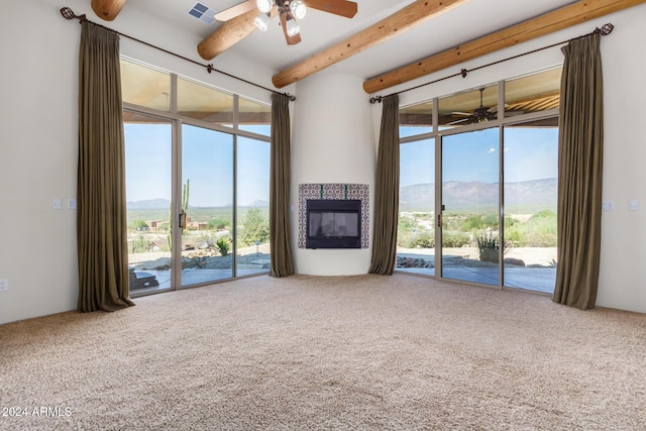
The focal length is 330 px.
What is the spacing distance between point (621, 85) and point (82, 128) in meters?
5.81

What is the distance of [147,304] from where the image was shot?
3.71m

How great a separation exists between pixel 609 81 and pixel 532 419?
3.86 metres

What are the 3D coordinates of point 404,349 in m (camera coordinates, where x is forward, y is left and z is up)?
(2.50, -0.62, -1.03)

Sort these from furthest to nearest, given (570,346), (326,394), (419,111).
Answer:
1. (419,111)
2. (570,346)
3. (326,394)

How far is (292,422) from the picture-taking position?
163 cm

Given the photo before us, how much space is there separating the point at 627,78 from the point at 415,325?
3542 mm

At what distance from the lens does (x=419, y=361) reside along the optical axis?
7.53 ft

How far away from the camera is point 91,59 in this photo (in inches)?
137

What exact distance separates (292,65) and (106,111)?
2819 mm

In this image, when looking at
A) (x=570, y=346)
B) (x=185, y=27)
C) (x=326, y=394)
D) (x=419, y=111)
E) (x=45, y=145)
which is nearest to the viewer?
(x=326, y=394)

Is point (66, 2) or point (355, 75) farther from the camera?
point (355, 75)

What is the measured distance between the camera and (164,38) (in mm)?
4121

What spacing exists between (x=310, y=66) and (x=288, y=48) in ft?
1.29

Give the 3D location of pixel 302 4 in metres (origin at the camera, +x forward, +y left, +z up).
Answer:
(2.72, 0.17, 1.75)

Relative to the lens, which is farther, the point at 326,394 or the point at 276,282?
the point at 276,282

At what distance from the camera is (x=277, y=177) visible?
213 inches

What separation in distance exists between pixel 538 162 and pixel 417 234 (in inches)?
78.7

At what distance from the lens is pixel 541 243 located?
4246 millimetres

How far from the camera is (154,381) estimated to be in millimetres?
2016

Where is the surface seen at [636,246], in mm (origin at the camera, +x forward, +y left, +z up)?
(3521, -3370, -336)

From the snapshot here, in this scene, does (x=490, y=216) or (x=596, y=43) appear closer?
(x=596, y=43)

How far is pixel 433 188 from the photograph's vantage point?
5.30m
